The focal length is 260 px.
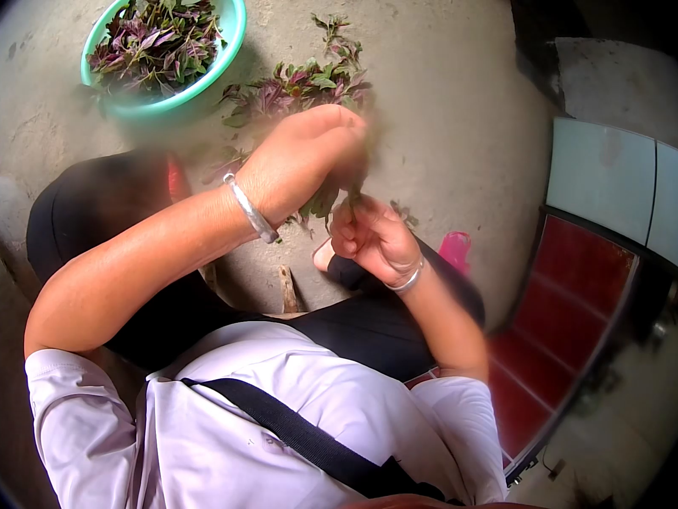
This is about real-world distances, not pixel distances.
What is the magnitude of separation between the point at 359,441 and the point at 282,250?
55.5cm

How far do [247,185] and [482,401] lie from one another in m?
0.338

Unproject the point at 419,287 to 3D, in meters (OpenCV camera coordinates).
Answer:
(0.099, 0.040, 0.307)

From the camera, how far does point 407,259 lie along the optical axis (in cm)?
27.8

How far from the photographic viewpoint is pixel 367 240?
307mm

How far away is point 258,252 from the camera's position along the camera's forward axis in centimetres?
64.5

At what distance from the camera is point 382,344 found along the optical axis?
42.2cm

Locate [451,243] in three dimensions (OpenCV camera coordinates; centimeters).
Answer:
(40.7, -3.9, 88.3)

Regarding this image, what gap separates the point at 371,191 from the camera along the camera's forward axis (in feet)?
2.387

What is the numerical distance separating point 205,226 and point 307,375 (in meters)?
0.158

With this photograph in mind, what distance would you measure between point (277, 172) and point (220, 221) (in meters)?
0.046

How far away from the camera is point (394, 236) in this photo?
0.860ft

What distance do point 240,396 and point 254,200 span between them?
0.150 meters

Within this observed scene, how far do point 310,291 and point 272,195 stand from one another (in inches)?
24.49

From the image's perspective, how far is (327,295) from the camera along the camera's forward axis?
2.560 ft

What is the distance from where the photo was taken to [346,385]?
210 mm

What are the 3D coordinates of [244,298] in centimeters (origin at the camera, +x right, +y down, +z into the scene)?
(-26.1, 12.1, 68.3)

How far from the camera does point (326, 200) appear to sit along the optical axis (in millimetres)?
197
